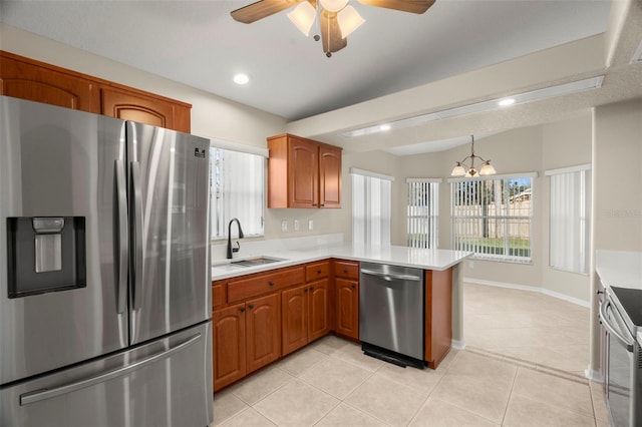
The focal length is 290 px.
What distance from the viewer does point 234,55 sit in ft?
7.41

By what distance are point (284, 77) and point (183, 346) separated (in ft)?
7.46

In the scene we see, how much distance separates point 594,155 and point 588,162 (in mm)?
2443

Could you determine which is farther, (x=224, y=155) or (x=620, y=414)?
(x=224, y=155)

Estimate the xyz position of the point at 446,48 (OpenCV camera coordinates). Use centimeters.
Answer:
(97, -127, 223)

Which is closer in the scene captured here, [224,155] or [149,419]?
[149,419]

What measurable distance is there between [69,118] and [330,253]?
247 centimetres

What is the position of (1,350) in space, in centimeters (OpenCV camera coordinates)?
(-129, 55, 117)

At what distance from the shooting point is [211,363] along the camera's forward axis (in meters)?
1.90

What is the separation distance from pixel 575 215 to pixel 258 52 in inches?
202

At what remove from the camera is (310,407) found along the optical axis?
208 centimetres

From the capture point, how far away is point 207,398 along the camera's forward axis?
6.09 ft

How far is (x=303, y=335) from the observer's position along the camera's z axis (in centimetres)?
284

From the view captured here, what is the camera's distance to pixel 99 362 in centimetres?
141

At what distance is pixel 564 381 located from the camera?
7.77 ft

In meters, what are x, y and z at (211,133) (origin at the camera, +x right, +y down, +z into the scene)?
(-1.09, -0.79, 2.87)

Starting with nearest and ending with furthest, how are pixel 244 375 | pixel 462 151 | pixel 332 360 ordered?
1. pixel 244 375
2. pixel 332 360
3. pixel 462 151

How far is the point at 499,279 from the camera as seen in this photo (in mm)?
5535

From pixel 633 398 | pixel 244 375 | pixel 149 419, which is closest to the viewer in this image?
pixel 633 398

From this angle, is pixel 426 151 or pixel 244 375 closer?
pixel 244 375

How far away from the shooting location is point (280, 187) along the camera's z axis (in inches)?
129

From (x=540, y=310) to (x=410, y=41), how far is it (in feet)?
13.7

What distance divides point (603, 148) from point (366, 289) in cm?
227
